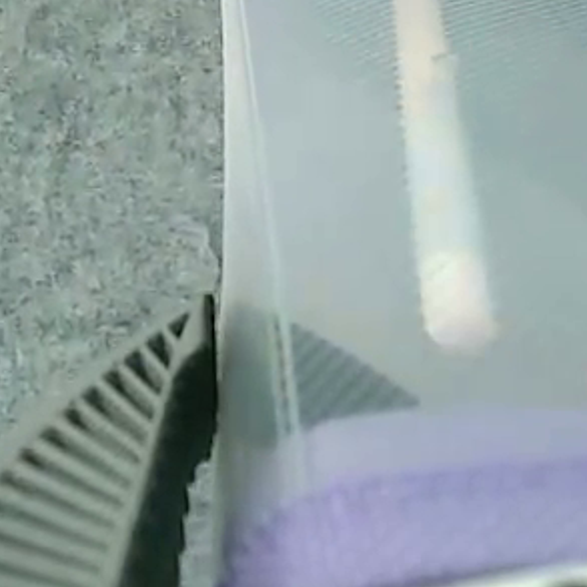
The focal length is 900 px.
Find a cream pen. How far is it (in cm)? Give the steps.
Location: (437, 159)
Edges: (406, 159), (467, 150)
Size in pixels = sqrt((467 - 406)^2 + (159 - 150)^2) = 62 px
True size ≈ 1.7 cm
Distance = focal length * true size / size in pixels = 900 * 1.7 / 62 = 24.7 cm
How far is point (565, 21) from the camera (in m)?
0.25
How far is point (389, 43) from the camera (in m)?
0.25
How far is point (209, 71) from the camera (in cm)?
26.1
